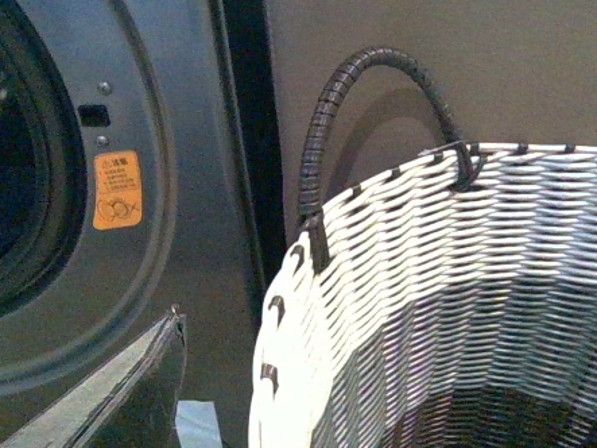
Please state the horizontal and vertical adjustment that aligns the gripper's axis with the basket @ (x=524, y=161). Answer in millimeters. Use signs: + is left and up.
-116, -96
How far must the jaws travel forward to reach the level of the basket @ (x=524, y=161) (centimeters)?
26.7
